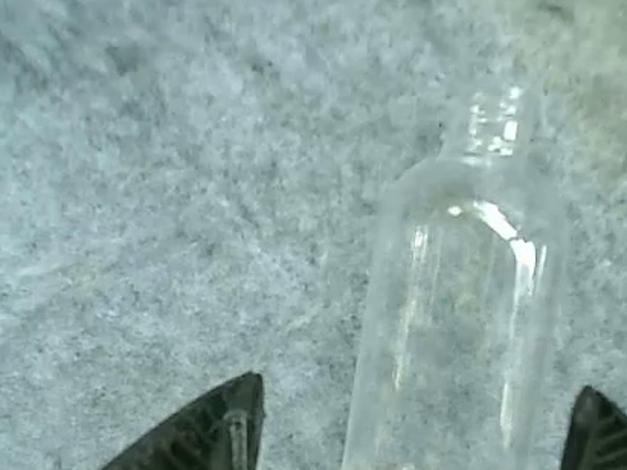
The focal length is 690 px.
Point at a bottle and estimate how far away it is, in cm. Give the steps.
Pixel: (463, 293)
Edges: (361, 331), (547, 359)
Size in the image = √((547 − 361)² + (359 − 331)²) = 188 px
Physical size ≈ 5.1 cm
Depth = focal length × physical size ÷ size in the image = 690 × 5.1 ÷ 188 = 18.7 cm
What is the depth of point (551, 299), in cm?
18.2
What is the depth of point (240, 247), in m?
0.170
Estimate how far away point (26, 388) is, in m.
0.170
